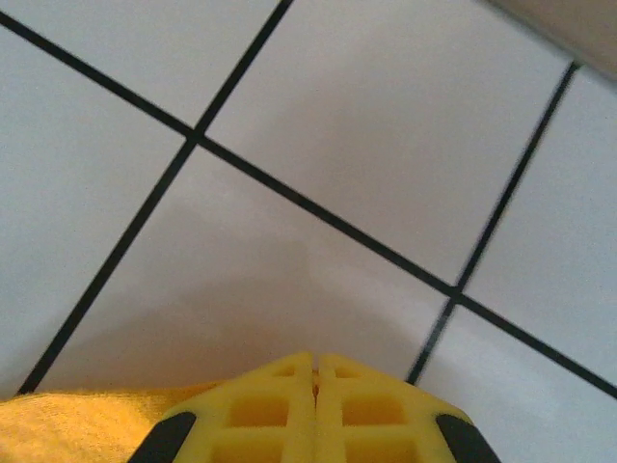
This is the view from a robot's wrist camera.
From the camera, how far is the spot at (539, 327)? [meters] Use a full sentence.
From where the picture was taken, the spot at (539, 327) is about 0.129 m away.
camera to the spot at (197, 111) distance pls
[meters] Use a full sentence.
The camera sees the spot at (197, 111) at a depth of 0.123 m.
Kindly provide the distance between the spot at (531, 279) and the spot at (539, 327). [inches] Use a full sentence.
The spot at (531, 279) and the spot at (539, 327) are 0.6 in apart.
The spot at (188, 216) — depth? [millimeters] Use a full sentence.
In this image, the depth of the spot at (188, 216) is roughly 120 mm.
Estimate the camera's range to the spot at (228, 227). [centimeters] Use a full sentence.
The spot at (228, 227) has a depth from the camera of 12.1 cm.
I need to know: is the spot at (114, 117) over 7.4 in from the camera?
No.
